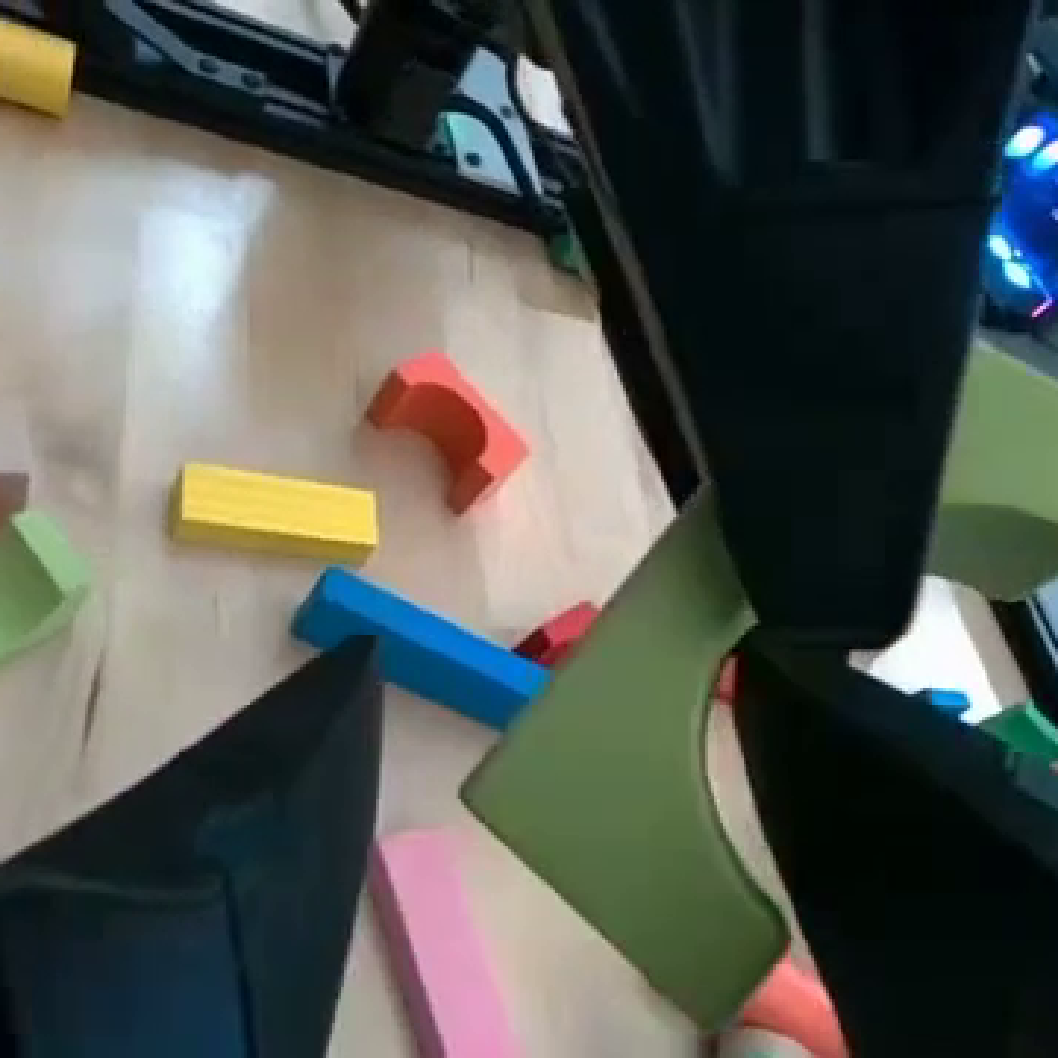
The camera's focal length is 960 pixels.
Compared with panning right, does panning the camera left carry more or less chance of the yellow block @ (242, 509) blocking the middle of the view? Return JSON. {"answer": "more"}
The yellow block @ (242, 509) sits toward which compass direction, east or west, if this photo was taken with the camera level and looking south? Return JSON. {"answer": "east"}
